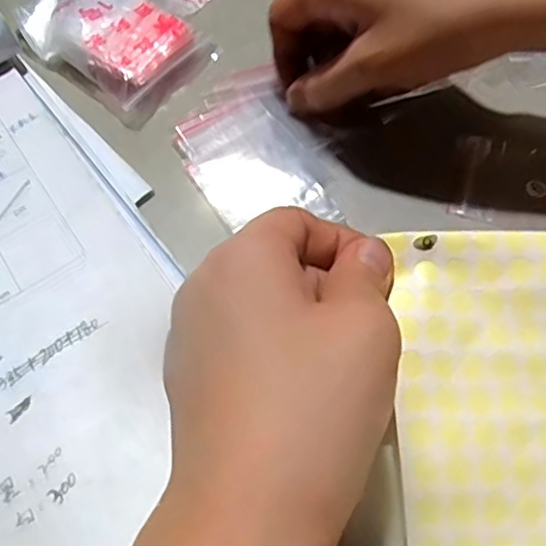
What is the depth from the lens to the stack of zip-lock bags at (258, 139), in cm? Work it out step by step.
Opposite edges: (245, 70), (336, 222)
Actual span parallel to the image plane ≈ 9.0 cm
Span in pixels = √((336 - 245)² + (222 - 70)²) = 177 px
Focal length ≈ 610 px
Distance = focal length × actual span / span in pixels = 610 × 9.0 / 177 = 31.0 cm
